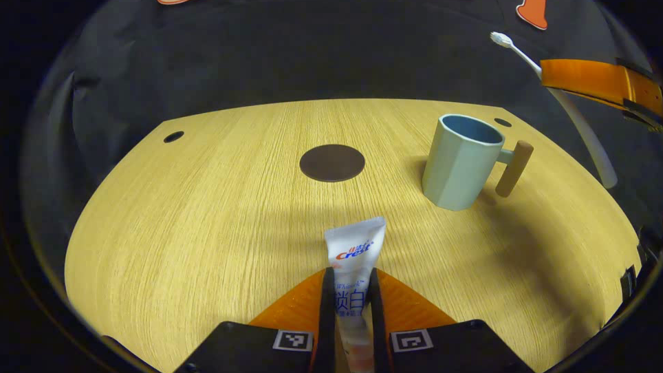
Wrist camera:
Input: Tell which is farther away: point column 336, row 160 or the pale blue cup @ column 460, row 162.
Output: Point column 336, row 160.
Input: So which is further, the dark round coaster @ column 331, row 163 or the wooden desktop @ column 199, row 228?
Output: The dark round coaster.
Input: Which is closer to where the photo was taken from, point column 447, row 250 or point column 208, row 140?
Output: Point column 447, row 250.
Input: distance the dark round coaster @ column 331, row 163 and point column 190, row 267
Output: About 23.9 cm.
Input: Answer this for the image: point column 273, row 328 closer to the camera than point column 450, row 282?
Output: Yes.
